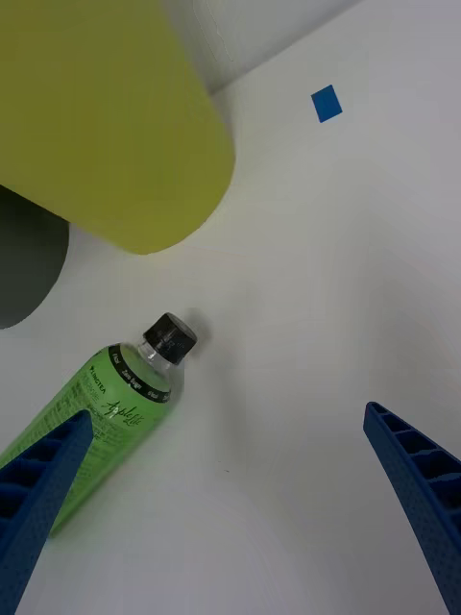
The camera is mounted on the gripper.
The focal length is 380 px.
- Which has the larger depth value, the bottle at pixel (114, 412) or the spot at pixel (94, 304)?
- The spot at pixel (94, 304) sits farther back.
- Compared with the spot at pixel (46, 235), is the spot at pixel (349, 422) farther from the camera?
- no
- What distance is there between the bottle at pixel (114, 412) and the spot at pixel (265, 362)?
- approx 0.101 meters
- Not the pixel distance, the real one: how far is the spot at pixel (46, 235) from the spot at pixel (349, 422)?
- Around 0.349 meters.
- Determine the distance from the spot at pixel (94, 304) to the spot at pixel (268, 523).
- Around 0.247 meters, point to point.
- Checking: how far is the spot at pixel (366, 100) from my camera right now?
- It's 0.297 meters away.
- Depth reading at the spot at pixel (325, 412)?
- Looks like 0.223 meters.
